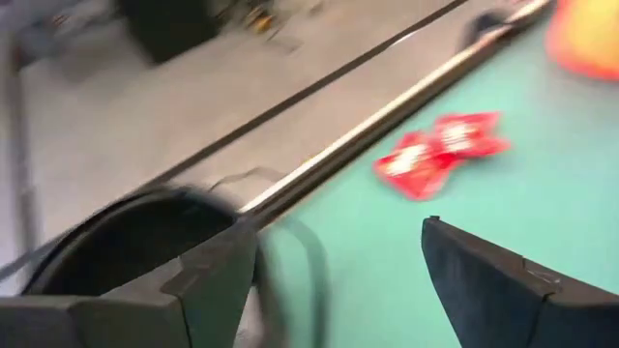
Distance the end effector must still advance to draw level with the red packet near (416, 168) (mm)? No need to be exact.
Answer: 256 millimeters or so.
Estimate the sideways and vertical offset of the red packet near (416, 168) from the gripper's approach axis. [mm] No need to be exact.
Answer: Move 112 millimeters right and 62 millimeters down.
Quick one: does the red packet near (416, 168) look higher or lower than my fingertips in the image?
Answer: The red packet near (416, 168) is higher in the image.
